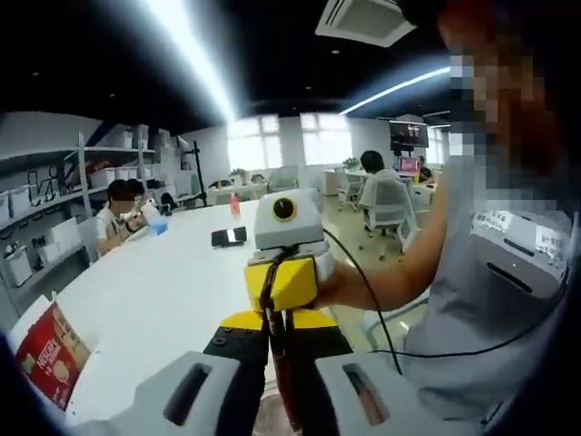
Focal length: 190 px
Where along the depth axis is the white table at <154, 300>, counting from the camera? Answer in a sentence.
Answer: The z-distance from the camera to the white table at <154, 300> is 0.46 m.
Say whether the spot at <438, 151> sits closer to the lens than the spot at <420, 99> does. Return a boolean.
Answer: false
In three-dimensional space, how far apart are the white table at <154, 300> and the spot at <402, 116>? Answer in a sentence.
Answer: The straight-line distance between the white table at <154, 300> and the spot at <402, 116> is 6.48 m.
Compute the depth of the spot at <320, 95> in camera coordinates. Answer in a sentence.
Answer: Measured from the camera, the spot at <320, 95> is 3.67 m away.
